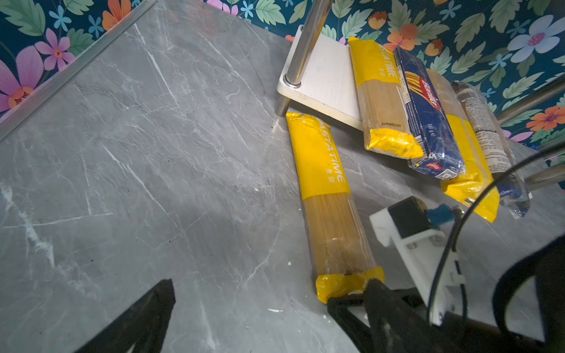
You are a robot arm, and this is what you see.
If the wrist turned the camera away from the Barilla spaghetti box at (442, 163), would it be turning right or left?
Left.
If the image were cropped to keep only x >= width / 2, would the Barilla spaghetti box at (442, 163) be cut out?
No.
